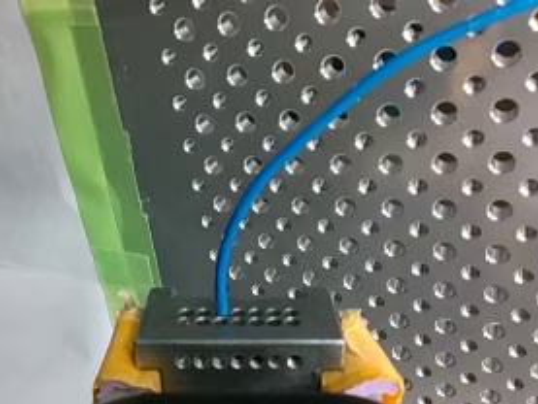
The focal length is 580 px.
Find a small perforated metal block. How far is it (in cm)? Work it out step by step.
Pixel: (261, 350)
Edges: (136, 340), (342, 340)
Size in the image = 342 - 136 = 206 px
True size: about 3.8 cm
Distance = focal length * true size / size in the image = 580 * 3.8 / 206 = 10.7 cm
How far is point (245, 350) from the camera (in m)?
0.107
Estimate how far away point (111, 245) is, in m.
0.328
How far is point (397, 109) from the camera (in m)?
0.226
